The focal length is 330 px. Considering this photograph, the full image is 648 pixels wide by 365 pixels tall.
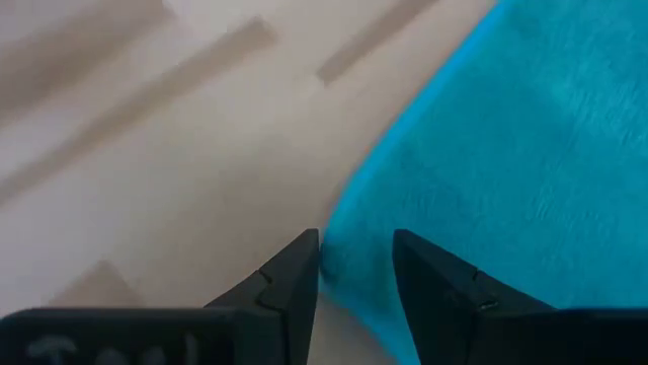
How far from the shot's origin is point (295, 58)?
13.7 cm

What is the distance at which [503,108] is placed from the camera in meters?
0.141

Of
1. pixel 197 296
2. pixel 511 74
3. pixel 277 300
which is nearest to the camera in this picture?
pixel 277 300

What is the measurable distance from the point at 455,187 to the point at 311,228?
6.1cm

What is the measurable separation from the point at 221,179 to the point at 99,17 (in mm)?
85

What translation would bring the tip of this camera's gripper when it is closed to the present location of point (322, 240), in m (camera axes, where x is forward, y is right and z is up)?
(0.007, -0.012, -0.001)

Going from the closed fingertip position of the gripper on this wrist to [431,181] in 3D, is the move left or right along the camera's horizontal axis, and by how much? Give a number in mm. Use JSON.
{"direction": "right", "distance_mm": 31}

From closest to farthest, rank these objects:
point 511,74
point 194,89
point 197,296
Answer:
1. point 197,296
2. point 194,89
3. point 511,74

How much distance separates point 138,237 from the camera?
10.8 centimetres

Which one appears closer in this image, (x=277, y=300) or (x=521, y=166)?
(x=277, y=300)

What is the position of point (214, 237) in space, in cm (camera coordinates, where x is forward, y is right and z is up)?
(11.1, -3.8, -1.8)

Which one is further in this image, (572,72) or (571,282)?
(572,72)

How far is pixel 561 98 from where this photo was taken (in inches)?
5.74

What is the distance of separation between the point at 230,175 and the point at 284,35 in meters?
0.066

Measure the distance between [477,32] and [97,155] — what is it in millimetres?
168

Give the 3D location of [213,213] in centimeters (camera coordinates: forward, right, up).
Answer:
(11.4, -3.9, -1.0)

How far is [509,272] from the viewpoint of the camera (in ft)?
0.400

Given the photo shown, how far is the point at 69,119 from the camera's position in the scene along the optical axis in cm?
11.6

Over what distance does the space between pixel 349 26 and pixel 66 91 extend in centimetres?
11.5

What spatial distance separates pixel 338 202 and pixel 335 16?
3.36 inches

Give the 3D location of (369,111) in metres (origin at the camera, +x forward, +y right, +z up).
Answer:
(0.135, 0.018, 0.030)

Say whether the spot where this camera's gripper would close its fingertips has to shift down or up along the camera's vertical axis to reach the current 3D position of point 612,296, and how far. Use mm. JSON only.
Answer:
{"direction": "down", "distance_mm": 24}

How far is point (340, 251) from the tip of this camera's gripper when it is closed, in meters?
0.009

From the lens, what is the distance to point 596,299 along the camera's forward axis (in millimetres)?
124

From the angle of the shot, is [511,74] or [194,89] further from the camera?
[511,74]

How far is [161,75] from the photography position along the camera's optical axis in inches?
4.97

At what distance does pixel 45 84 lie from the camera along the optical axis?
11.9cm
